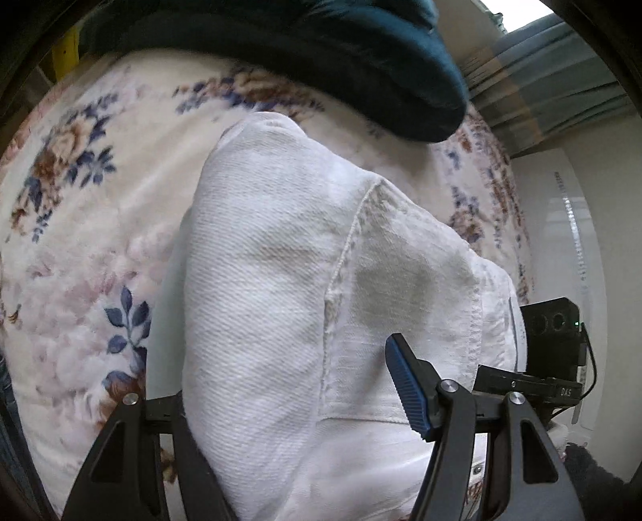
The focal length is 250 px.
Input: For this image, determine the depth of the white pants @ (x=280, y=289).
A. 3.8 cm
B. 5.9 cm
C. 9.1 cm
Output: C
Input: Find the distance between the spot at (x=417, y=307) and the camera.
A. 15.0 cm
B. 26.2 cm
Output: A
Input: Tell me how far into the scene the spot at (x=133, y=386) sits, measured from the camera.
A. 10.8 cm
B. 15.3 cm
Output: B
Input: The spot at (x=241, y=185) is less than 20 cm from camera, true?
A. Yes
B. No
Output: A
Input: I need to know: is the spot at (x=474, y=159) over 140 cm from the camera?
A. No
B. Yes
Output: A
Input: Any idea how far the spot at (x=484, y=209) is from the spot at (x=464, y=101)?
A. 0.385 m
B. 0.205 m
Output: A
